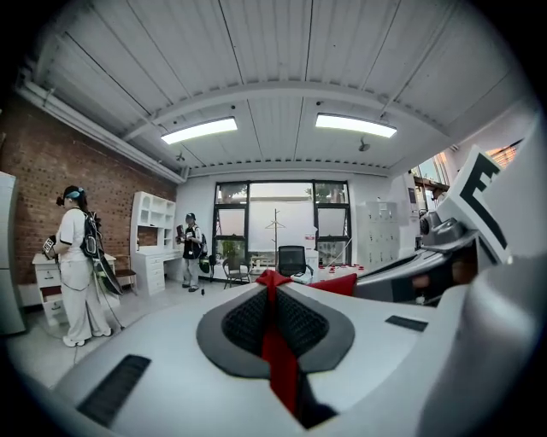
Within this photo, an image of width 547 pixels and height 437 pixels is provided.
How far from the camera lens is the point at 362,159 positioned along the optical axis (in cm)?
235.5

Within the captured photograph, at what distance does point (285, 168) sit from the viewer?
9.014 ft

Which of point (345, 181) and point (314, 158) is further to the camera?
point (345, 181)

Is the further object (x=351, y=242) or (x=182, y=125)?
(x=351, y=242)

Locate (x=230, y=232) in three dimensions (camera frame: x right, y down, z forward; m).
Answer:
(-0.998, 0.219, 3.125)

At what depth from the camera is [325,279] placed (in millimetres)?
2266

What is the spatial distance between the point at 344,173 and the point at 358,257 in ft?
6.555

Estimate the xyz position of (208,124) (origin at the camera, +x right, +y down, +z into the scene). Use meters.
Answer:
(-0.745, -1.220, 1.242)

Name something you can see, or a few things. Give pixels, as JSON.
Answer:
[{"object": "red tablecloth", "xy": [279, 363]}]

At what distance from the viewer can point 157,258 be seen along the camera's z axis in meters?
1.849

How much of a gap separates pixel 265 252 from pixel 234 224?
1.036 m

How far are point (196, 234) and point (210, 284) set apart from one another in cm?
116.7

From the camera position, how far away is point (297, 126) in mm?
1709

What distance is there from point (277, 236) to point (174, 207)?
2.611 metres

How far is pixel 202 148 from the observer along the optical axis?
7.107ft

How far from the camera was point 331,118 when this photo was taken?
1.130 meters

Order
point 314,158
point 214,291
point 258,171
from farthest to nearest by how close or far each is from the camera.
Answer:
1. point 258,171
2. point 314,158
3. point 214,291

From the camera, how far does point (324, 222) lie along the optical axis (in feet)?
9.730
